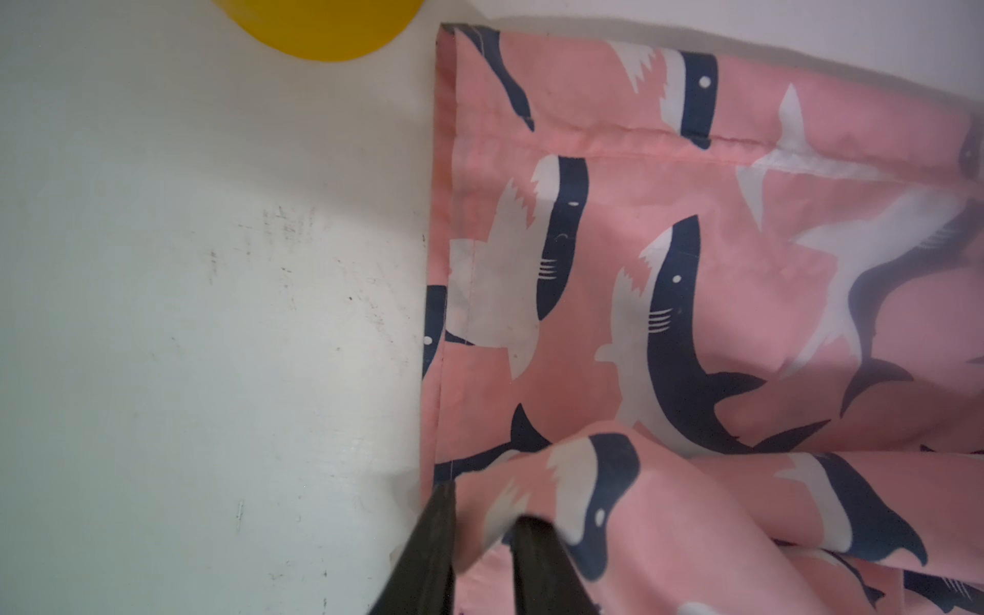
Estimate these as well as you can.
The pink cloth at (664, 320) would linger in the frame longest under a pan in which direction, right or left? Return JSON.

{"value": "right"}

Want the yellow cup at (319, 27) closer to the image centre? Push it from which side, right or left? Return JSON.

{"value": "left"}

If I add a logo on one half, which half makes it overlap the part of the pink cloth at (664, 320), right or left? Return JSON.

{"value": "right"}

